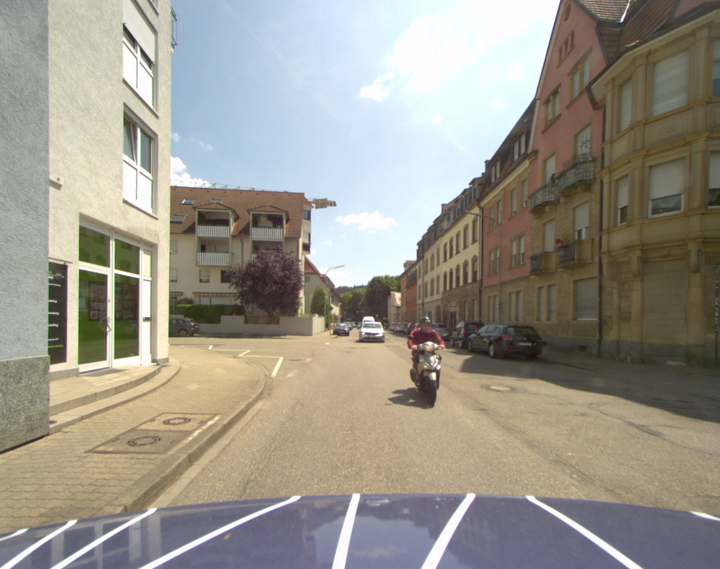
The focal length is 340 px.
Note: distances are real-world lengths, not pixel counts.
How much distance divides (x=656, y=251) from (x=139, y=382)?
15593mm

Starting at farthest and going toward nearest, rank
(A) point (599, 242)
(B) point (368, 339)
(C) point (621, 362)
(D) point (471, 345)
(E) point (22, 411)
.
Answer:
(B) point (368, 339)
(D) point (471, 345)
(A) point (599, 242)
(C) point (621, 362)
(E) point (22, 411)

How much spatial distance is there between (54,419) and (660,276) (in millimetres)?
16178

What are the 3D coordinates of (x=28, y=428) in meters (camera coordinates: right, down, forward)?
(-3.67, 1.59, 3.55)

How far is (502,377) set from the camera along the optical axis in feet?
30.3

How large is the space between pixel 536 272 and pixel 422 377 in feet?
45.9

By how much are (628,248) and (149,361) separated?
15731mm

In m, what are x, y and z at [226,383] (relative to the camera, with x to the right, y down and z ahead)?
(-3.28, 2.43, 8.00)

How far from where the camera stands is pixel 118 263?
8.98m

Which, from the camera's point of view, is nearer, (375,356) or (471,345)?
(375,356)

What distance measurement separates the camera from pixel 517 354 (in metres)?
12.9

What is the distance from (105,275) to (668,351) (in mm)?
16541

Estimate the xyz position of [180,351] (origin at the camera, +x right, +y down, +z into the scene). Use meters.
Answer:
(-8.17, 3.04, 14.99)

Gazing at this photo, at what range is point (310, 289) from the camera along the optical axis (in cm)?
5853

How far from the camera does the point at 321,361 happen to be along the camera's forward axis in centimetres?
1307

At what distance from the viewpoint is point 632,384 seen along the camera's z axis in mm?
8847

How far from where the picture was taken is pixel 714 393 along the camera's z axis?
7.70 metres

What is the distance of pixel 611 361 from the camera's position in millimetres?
12804

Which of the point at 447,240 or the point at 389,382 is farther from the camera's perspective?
the point at 447,240

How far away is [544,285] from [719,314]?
7885mm

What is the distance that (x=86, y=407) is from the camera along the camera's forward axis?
4.86 meters

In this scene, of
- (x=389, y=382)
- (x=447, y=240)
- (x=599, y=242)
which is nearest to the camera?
(x=389, y=382)

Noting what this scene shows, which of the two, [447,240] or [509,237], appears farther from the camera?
[447,240]
